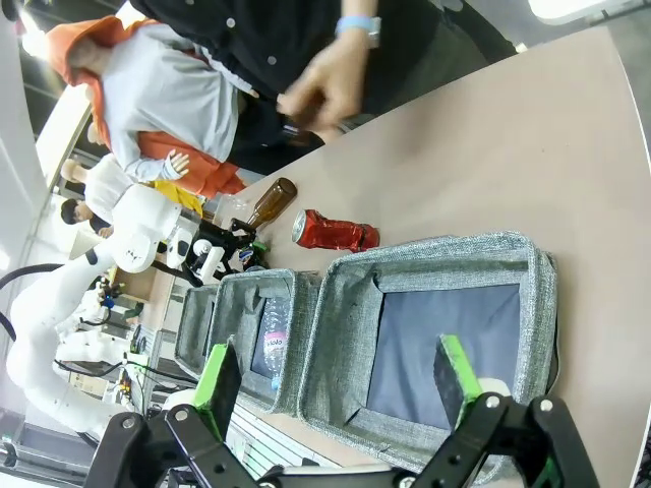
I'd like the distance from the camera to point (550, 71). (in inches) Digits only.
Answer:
14.9
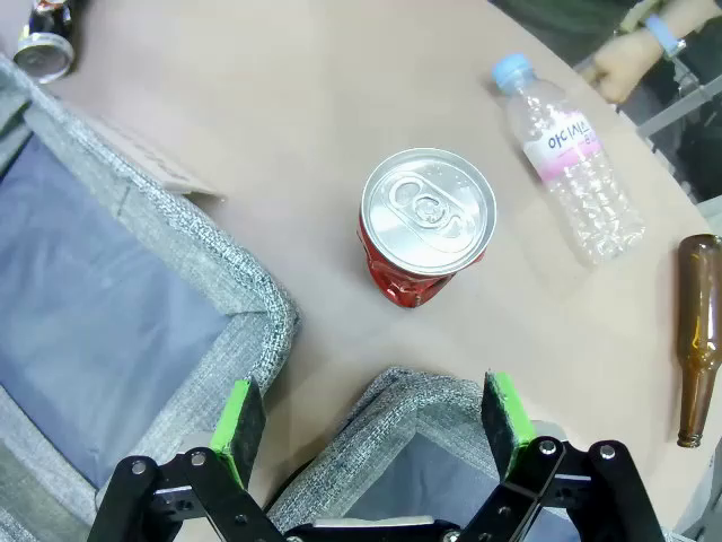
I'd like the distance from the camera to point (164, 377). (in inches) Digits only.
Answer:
9.1
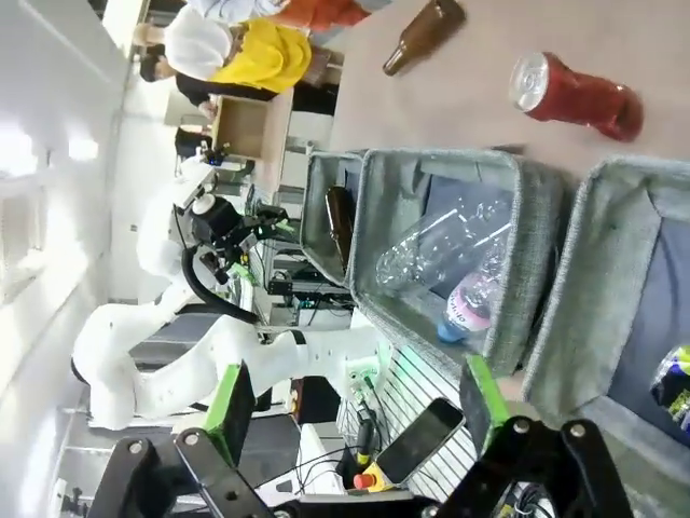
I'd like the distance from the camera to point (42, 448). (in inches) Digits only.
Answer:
88.4
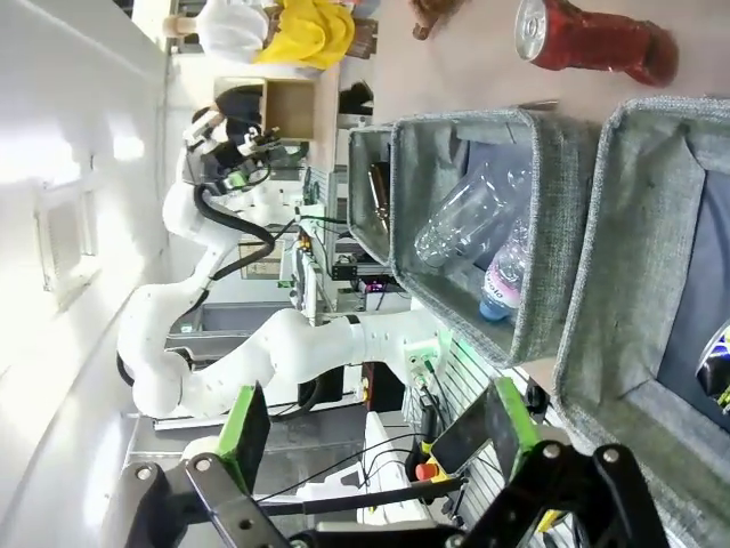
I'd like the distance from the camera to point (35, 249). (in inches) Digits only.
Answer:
79.8
